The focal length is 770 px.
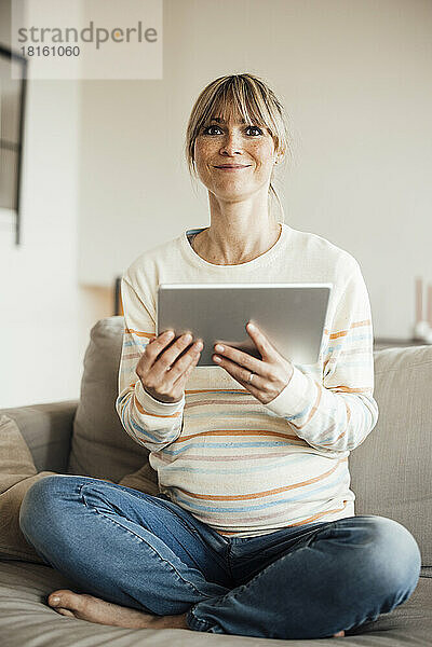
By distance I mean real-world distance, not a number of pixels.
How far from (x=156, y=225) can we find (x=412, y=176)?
51.0 inches

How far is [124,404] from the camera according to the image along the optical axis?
54.5 inches

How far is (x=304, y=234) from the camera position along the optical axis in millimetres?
1435

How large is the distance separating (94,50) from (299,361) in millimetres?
3170

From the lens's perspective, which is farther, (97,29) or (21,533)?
(97,29)

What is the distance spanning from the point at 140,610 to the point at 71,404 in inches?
33.2

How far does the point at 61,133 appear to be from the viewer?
3.90 meters

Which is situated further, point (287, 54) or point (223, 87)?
point (287, 54)

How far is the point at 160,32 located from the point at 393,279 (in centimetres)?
172

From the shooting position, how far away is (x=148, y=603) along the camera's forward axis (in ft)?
4.00

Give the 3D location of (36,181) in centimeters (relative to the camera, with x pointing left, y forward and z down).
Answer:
(88, 374, -69)

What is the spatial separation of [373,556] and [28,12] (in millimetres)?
3362

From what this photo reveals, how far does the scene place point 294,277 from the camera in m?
1.39

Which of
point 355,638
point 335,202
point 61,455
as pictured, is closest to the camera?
point 355,638

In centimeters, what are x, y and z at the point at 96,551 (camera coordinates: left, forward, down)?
(19, 121, 36)

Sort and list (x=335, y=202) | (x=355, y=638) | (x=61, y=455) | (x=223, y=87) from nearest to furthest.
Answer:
1. (x=355, y=638)
2. (x=223, y=87)
3. (x=61, y=455)
4. (x=335, y=202)

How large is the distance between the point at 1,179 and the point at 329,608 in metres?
2.89

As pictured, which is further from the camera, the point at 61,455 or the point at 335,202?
the point at 335,202

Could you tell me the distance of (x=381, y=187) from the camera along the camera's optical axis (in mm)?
3471

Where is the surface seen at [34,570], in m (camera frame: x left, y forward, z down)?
(0.33, 1.40, 0.45)

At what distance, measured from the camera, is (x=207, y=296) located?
3.56ft

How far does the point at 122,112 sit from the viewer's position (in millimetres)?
3965

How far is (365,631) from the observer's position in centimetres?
119
